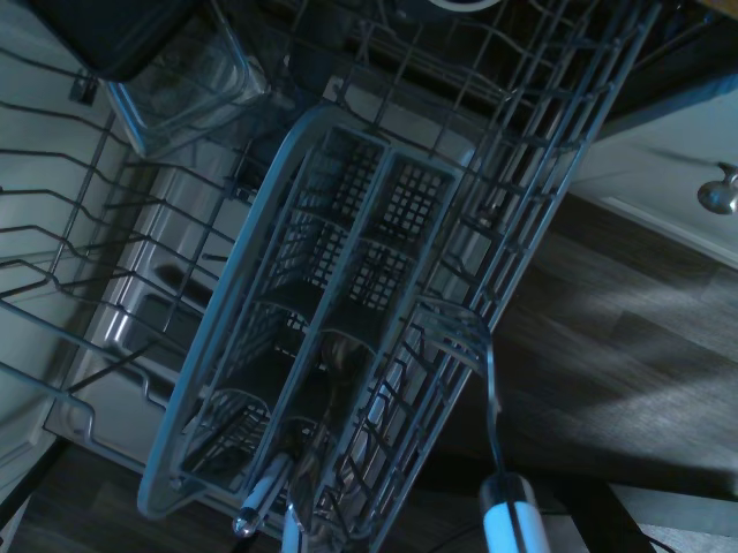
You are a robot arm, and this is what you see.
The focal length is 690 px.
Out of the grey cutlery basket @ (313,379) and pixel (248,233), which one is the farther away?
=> the grey cutlery basket @ (313,379)
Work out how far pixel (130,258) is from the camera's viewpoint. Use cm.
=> 87 cm
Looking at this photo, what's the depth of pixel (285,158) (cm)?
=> 32 cm
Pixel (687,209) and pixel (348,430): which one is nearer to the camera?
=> pixel (348,430)
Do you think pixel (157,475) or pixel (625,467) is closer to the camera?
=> pixel (157,475)
